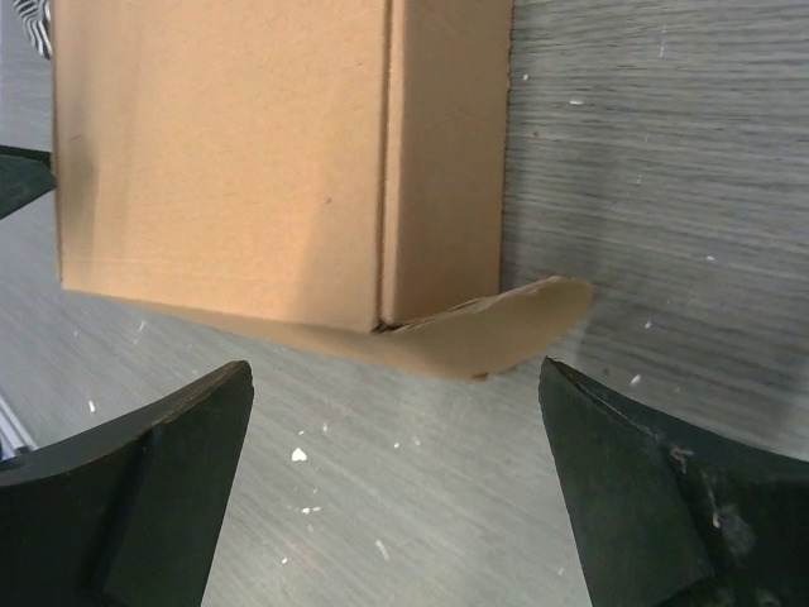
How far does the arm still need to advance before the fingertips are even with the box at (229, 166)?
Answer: It's 2.6 inches.
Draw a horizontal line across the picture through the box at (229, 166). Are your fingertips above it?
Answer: No.
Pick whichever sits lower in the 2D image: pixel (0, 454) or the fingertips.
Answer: In the 2D image, pixel (0, 454) appears lower than the fingertips.
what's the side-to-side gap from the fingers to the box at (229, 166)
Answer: Roughly 2.2 inches left.
